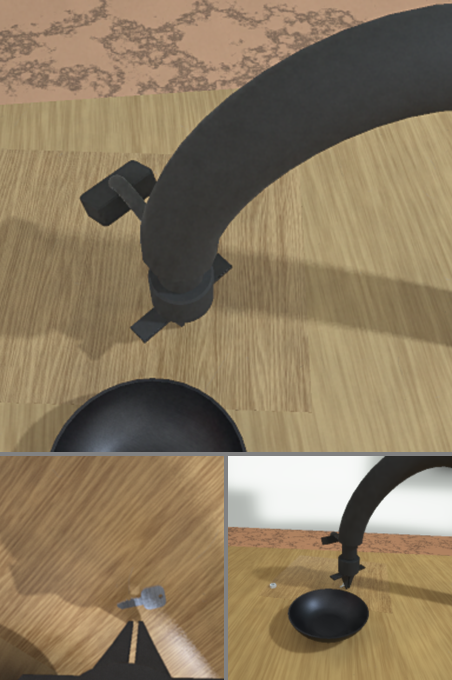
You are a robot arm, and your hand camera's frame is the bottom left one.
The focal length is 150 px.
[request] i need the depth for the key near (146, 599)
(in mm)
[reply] Estimated at 123 mm.
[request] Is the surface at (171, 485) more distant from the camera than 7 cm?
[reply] yes
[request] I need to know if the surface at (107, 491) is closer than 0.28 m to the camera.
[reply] yes
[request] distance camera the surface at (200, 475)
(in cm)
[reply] Depth: 10.0 cm.
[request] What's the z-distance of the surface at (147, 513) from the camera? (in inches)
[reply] Its depth is about 4.4 in.
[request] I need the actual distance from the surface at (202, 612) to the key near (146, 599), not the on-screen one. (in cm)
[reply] It's about 5.3 cm.
